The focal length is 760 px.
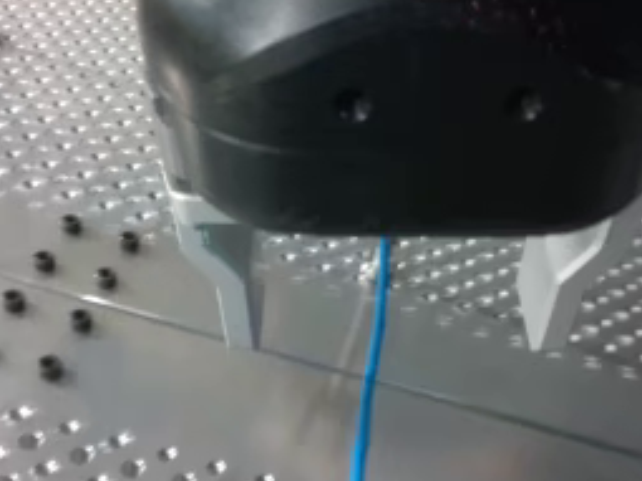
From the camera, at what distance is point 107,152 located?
0.45 metres

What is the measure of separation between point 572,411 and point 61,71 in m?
0.38

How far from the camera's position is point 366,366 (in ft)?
1.18

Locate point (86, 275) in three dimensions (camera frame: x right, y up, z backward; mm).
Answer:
(-112, -17, -370)

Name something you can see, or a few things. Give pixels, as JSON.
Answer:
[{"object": "cable", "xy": [368, 379]}]

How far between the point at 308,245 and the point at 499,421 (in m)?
0.14

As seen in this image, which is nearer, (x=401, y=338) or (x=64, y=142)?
(x=401, y=338)

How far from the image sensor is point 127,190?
428 millimetres

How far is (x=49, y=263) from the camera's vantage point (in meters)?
0.37

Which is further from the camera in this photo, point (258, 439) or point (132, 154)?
point (132, 154)

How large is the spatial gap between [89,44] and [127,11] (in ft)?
0.21

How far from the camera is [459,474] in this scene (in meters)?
0.32

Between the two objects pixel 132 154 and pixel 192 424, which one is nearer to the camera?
pixel 192 424

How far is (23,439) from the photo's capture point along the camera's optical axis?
29.6 centimetres

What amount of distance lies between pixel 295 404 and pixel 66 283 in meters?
0.12

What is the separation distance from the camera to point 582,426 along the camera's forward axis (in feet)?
1.18

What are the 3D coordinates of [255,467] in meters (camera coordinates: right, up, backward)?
(-0.026, -0.091, -0.305)

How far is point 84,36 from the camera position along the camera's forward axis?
550 millimetres
